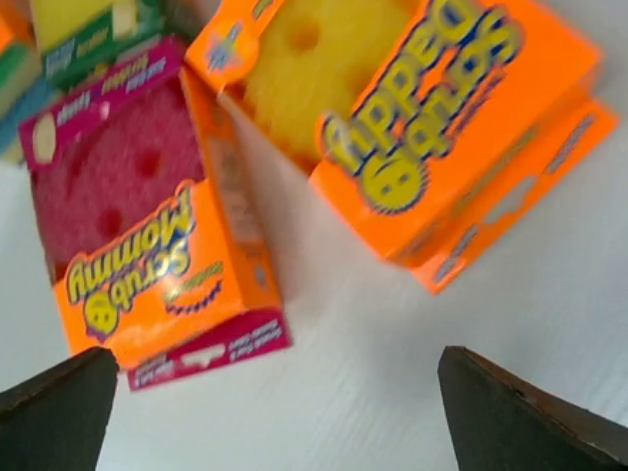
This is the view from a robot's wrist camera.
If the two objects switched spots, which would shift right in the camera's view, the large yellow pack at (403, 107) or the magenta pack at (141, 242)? the magenta pack
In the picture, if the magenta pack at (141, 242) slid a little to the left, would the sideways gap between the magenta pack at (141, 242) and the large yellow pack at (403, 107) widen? yes
